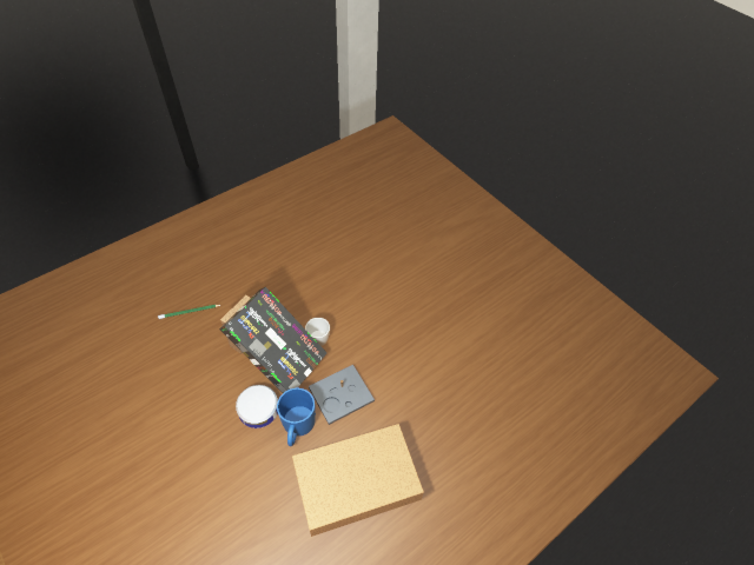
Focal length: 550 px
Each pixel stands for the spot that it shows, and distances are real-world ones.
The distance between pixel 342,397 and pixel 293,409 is 10.4 cm.
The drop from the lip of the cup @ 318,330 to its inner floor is 4.4 cm.
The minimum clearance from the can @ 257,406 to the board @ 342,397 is 7.1 cm.
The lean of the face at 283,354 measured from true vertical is 52°.
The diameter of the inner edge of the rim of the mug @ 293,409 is 6.9 cm.
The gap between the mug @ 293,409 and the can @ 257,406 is 1.2 cm.
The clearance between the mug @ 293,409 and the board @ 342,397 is 1.5 cm.
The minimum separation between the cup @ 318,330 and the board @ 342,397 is 7.7 cm.
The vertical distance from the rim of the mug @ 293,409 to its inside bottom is 7.5 cm.
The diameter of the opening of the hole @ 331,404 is 3.6 cm.
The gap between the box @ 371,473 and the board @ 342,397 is 5.9 cm.
